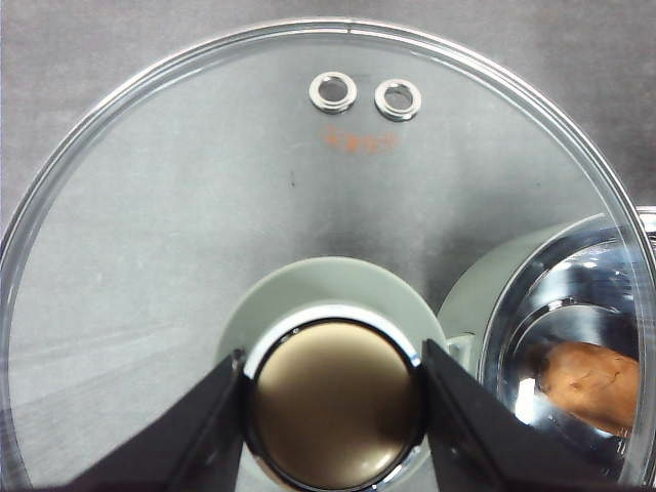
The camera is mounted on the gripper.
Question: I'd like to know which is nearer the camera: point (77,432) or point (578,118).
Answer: Point (77,432).

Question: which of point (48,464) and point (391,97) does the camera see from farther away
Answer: Point (391,97).

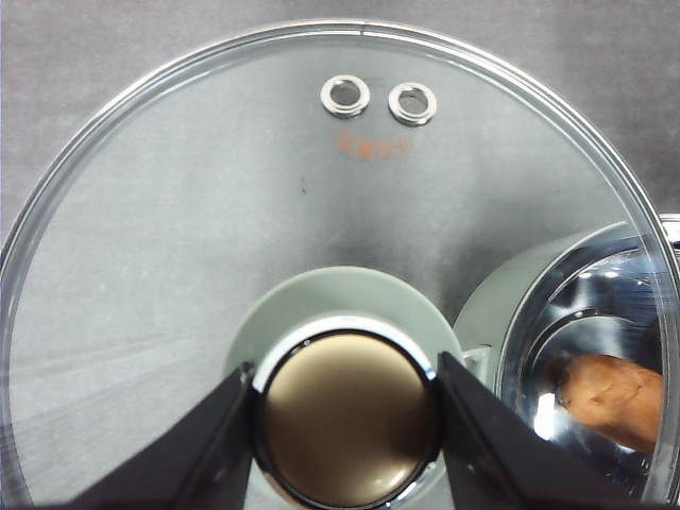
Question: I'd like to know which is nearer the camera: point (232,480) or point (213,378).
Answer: Point (232,480).

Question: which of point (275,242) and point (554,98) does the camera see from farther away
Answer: Point (275,242).

